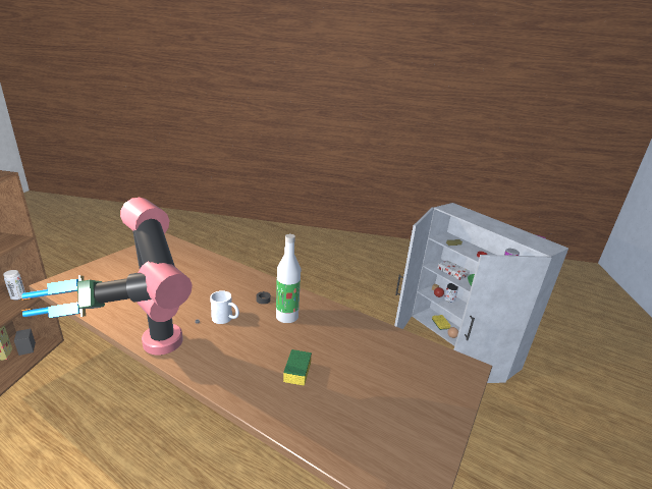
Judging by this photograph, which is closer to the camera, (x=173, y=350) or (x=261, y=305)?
(x=173, y=350)

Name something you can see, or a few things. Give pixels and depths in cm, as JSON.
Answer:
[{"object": "mug", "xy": [222, 309], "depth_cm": 126.1}, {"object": "bottle", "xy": [288, 284], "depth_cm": 124.8}, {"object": "sponge", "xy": [297, 367], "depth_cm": 108.3}]

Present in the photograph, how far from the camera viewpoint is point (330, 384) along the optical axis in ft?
3.567

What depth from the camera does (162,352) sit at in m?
1.134

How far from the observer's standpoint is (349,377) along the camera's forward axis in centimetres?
111.6

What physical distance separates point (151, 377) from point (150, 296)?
1.368m

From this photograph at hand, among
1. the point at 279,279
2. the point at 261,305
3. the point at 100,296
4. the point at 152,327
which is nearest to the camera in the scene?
the point at 100,296

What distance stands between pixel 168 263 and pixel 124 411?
130.1 cm

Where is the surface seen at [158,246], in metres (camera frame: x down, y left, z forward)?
(0.004, 0.387, 0.917)

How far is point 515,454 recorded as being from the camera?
69.47 inches

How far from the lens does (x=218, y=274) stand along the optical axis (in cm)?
155.5

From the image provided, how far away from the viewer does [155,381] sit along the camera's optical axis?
198.7 cm

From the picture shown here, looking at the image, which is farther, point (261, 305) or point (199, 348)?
point (261, 305)

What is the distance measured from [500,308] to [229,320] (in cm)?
131.9

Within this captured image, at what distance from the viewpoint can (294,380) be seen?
107.1 cm

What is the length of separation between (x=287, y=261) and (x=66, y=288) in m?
0.578

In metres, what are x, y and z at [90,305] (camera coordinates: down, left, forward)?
(0.131, 0.508, 0.854)

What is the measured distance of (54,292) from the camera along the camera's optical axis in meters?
0.872
